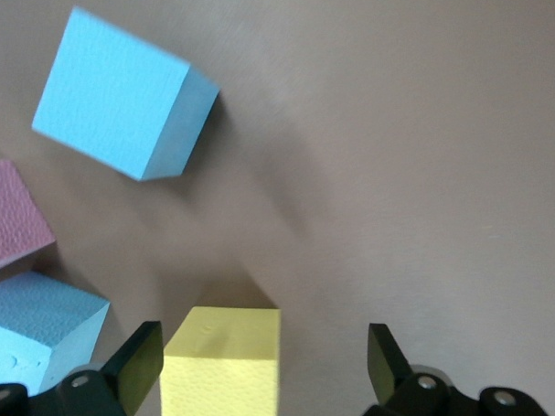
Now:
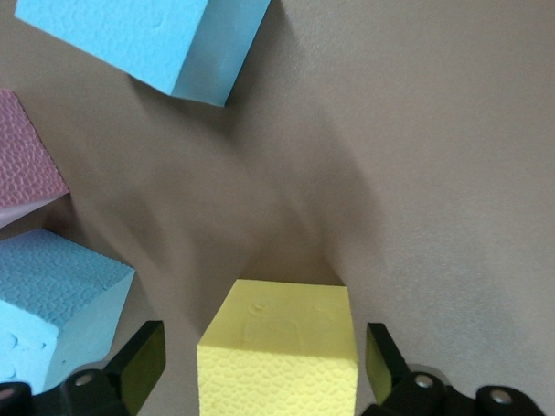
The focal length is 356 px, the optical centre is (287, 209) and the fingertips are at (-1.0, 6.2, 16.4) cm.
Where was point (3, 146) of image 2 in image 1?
[5, 207]
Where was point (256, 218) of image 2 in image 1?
[206, 258]
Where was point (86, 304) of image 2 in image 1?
[72, 330]
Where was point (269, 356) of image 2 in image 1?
[213, 361]
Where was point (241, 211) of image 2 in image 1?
[195, 254]
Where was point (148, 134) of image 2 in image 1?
[122, 195]
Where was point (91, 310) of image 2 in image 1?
[76, 335]
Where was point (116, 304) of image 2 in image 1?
[94, 329]
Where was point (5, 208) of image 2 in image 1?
[7, 257]
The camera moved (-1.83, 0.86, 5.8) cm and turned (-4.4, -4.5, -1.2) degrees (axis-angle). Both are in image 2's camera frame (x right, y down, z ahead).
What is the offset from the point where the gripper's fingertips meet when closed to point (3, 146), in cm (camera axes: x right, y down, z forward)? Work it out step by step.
Same point in image 1: (5, 207)
Lens distortion: small
With the camera's turn undone = (5, 207) rotated by (4.4, 4.5, 1.2) degrees = (47, 175)
Disparity in x = 47 − 3 = 44 px
Pixels from centre = 47 − 287 = -240 px
Depth = (focal length × move right − pixels from centre × move ahead) / disparity = (356 × (-1.83) − (-240) × 5.8) / 44 = (-651.48 − (-1392)) / 44 = 740.52 / 44 = 16.8 cm
Right of the camera ≈ -13.6 cm
Down from the camera ≈ -3.0 cm
From the fingertips = (right, down, depth) − fingertips = (-13.6, -3.0, 16.8) − (-1.0, 6.2, 16.4) = (-12.6, -9.2, 0.4) cm
Between the fingers? no
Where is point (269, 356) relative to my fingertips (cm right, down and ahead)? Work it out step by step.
Same point in image 1: (213, 361)
Lens distortion: small
With the camera's turn undone = (213, 361) rotated by (4.4, 4.5, 1.2) degrees = (241, 327)
Disparity in y = 327 − 356 = -29 px
Pixels from centre = 327 − 209 = 118 px
Depth = (focal length × move down − pixels from centre × move ahead) / disparity = (356 × 0.86 − 118 × 5.8) / (-29) = (306.16 − 684.4) / (-29) = -378.24 / (-29) = 13.0 cm
Right of the camera = (x − centre x) × depth / focal length = (269 − 287) × 13.0 / 356 = -0.7 cm
Down from the camera = (y − centre y) × depth / focal length = (356 − 209) × 13.0 / 356 = 5.4 cm
From the fingertips = (right, down, depth) − fingertips = (-0.7, 5.4, 13.0) − (-1.0, 6.2, 16.4) = (0.3, -0.8, -3.4) cm
Between the fingers? maybe
